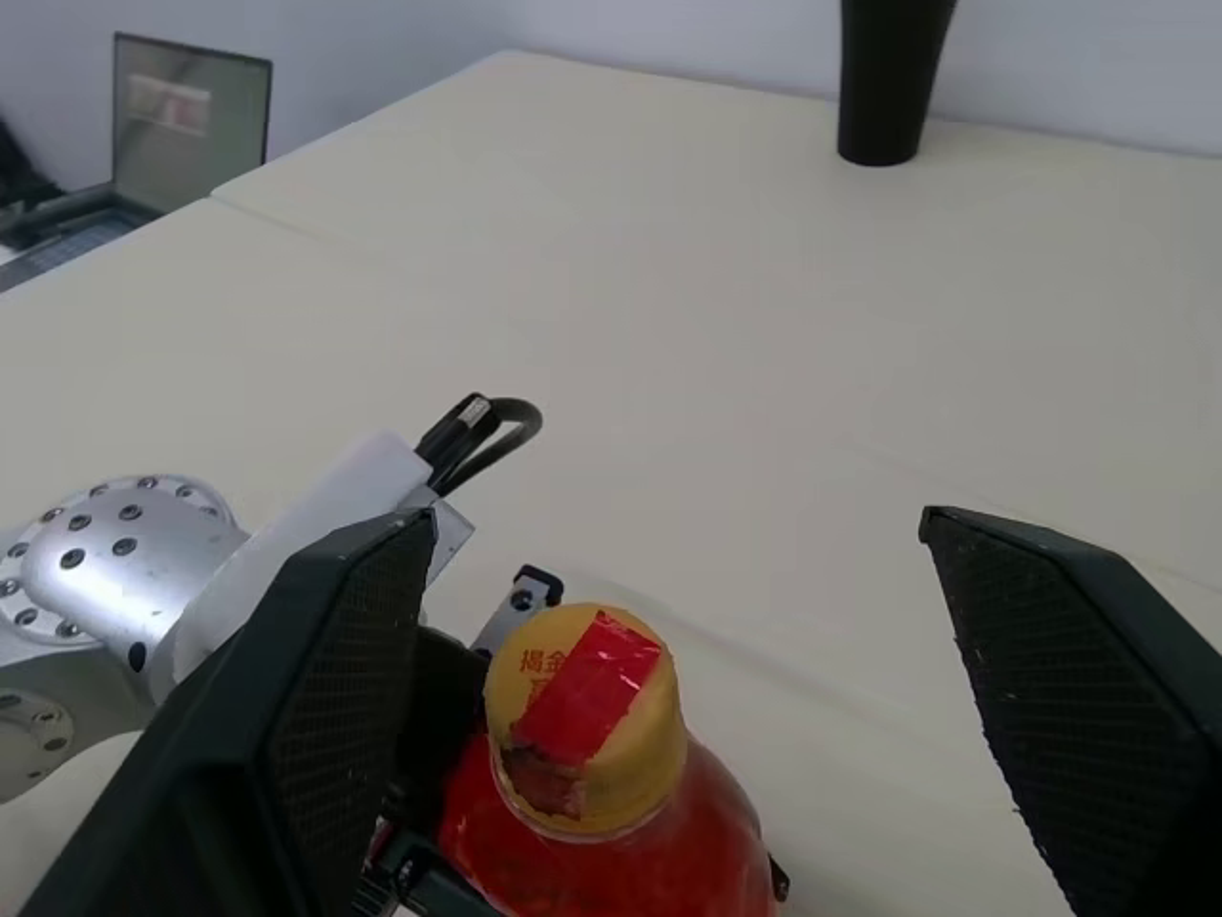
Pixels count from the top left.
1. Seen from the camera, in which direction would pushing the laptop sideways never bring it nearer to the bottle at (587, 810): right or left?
Left.
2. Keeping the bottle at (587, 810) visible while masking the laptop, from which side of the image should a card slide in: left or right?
Left.
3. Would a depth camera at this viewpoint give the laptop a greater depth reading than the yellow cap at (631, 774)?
Yes.
